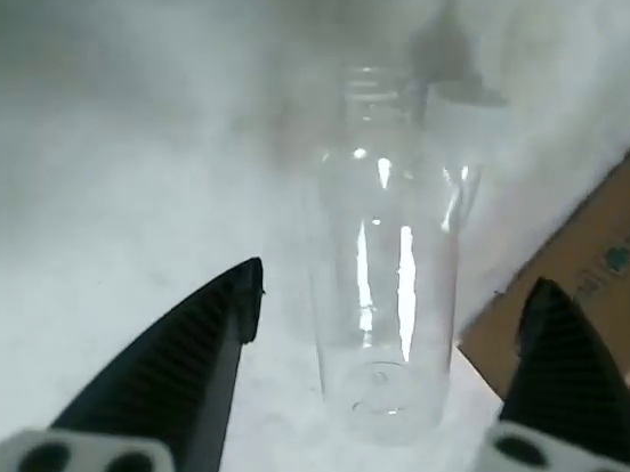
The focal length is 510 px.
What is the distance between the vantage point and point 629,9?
0.548 ft

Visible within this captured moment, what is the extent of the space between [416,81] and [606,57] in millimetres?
71

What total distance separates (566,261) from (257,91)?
140mm

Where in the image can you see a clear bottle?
[396,259]

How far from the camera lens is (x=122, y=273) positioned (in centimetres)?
15.6

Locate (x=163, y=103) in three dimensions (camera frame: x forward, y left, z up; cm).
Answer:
(13.7, 4.1, 3.6)

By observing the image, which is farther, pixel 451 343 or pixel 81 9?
pixel 451 343

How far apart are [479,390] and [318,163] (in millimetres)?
144

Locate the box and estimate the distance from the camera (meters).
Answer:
(606,259), 0.194 meters

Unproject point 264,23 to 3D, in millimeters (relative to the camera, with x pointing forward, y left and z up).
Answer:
(138, 14, 58)

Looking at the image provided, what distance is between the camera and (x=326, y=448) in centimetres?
21.8

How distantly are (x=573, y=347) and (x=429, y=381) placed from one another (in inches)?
5.05

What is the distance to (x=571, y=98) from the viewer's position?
182 millimetres

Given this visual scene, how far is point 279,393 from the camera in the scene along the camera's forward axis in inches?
7.70

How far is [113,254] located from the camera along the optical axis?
15.3cm

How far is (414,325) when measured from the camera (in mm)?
206

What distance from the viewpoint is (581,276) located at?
0.650 ft

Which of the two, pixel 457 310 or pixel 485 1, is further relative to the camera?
pixel 457 310

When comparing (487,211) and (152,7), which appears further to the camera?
(487,211)
